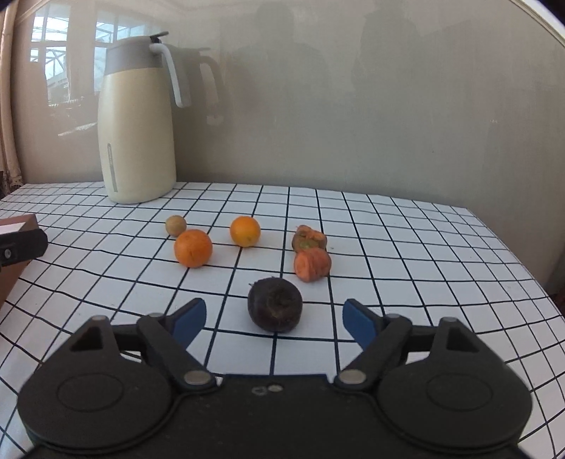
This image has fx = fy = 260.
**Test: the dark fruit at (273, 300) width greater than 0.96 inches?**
Yes

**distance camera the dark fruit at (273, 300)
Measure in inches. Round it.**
About 7 inches

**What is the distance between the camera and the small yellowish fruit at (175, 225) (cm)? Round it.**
About 29 centimeters

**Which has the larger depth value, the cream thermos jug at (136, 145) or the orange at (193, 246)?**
The cream thermos jug

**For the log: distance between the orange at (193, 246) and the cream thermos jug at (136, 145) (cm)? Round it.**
About 21 centimeters

